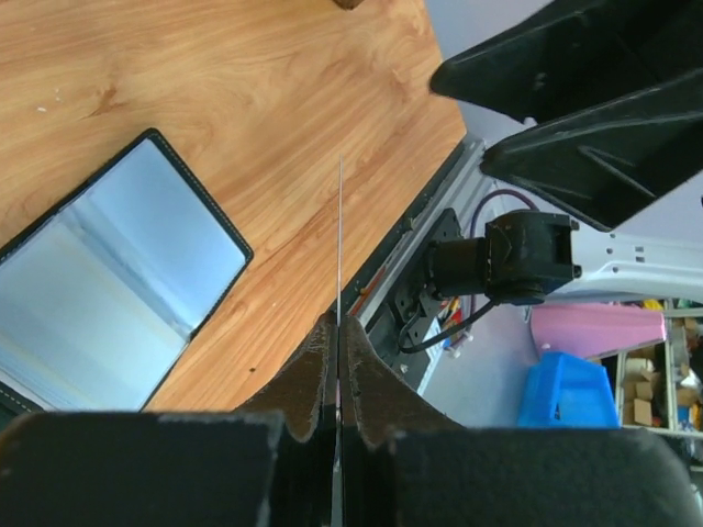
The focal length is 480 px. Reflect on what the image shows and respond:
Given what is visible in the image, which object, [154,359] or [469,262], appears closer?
[154,359]

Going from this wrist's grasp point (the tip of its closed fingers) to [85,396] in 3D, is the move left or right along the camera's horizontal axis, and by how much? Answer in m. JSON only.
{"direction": "left", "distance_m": 0.124}

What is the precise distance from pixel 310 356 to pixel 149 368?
0.591 ft

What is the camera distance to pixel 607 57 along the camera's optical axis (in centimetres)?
21.2

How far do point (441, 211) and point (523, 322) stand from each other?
1.115 feet

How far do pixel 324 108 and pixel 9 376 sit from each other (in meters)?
0.313

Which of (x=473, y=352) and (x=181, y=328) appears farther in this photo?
(x=473, y=352)

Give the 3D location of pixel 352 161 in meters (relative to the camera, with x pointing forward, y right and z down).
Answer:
(0.446, 0.000, -0.095)

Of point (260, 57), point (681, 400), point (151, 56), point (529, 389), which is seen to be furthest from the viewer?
point (681, 400)

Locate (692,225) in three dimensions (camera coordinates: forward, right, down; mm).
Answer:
(675, 483, -54)

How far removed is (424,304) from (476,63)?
0.339 metres

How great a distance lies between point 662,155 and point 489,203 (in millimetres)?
560

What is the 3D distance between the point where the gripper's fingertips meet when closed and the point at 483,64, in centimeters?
12.3

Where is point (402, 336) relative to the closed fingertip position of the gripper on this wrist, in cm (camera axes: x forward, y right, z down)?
(32.4, 5.5, 5.4)

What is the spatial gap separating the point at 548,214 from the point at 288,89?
0.886 ft

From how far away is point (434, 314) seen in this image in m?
0.529

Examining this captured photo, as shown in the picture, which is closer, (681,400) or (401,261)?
(401,261)

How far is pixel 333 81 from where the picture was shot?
435mm

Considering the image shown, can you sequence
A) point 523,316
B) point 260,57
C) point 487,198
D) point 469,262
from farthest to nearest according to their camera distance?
point 523,316 > point 487,198 > point 469,262 > point 260,57

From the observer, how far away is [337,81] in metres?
0.442

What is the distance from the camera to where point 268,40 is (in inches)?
14.56

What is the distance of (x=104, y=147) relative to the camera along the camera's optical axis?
254mm

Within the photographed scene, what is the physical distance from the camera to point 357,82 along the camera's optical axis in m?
0.471

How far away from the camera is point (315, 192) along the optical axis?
1.303 ft

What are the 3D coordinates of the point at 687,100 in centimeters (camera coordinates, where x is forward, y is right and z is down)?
(16.5, 11.6, -5.6)

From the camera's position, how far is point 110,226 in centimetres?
24.3

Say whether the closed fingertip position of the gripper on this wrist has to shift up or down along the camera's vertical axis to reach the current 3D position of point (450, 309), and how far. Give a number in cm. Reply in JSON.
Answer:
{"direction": "down", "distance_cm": 3.6}
